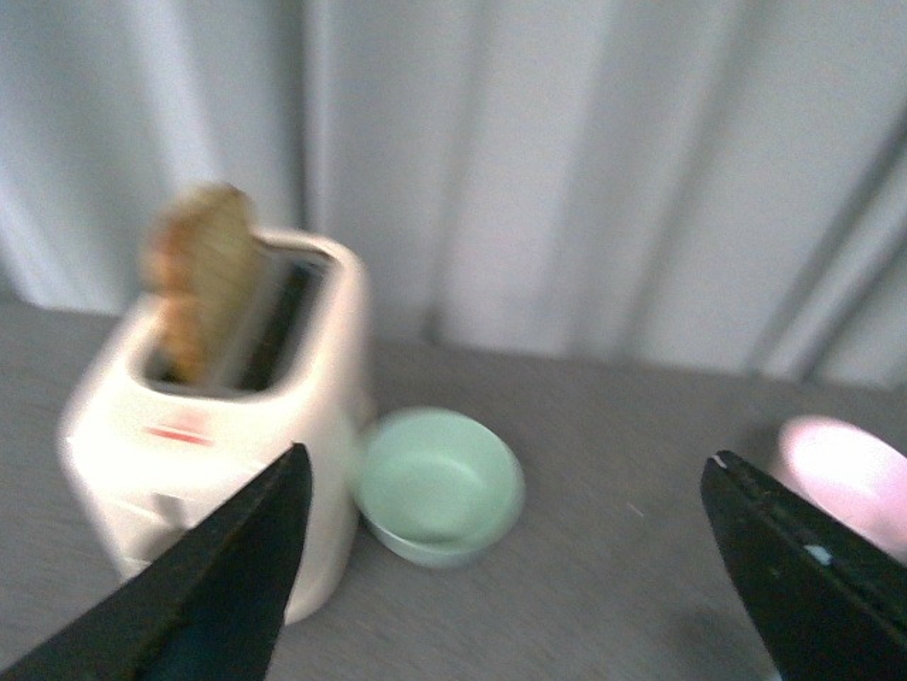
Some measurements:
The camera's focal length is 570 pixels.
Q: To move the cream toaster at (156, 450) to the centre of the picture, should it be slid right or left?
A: right
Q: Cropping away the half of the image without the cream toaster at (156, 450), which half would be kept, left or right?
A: left
